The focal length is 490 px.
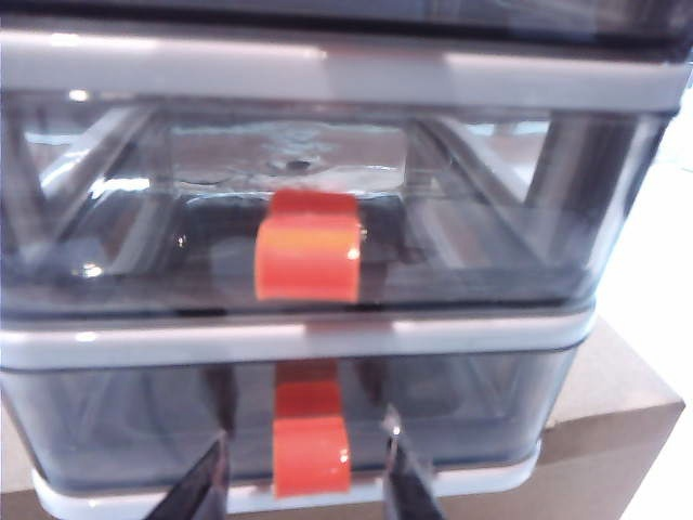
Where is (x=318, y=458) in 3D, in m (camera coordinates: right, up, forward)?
(-0.007, -0.040, 0.100)

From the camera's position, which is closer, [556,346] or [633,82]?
[633,82]

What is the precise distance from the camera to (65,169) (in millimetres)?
82

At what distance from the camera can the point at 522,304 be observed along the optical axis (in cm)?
10.5

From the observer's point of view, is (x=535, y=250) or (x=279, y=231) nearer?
(x=279, y=231)

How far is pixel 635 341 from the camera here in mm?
332

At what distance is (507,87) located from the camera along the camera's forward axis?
80 millimetres

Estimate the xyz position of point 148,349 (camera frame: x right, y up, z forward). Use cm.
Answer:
(-3.9, -1.7, 9.4)

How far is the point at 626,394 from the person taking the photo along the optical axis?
16.2 cm

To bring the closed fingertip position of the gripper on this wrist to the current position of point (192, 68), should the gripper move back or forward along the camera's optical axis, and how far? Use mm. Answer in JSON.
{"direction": "back", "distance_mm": 23}

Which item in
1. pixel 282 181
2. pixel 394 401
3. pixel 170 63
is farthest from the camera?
pixel 394 401

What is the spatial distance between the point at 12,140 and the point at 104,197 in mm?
16

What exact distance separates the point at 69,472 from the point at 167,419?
0.027m

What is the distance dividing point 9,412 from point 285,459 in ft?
0.199

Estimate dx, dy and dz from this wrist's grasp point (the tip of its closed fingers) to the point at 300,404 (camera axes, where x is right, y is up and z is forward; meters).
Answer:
(-0.003, 0.006, 0.015)

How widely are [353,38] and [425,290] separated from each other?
0.050 m

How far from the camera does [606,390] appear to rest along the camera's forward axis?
16.3 centimetres

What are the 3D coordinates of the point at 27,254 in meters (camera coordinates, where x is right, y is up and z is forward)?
(-0.058, 0.001, 0.088)

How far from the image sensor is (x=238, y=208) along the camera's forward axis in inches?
3.63

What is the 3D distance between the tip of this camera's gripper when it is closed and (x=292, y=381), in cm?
2.2

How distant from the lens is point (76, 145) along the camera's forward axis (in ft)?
0.263

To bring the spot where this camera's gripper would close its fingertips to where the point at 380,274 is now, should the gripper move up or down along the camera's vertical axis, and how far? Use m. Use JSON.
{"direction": "up", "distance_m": 0.035}

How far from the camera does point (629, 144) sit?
0.297 ft

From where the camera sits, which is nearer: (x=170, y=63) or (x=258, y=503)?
(x=170, y=63)

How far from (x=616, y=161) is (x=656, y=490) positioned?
0.698 feet

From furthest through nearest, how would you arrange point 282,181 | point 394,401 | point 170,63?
point 394,401, point 282,181, point 170,63

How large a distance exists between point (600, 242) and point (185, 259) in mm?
83
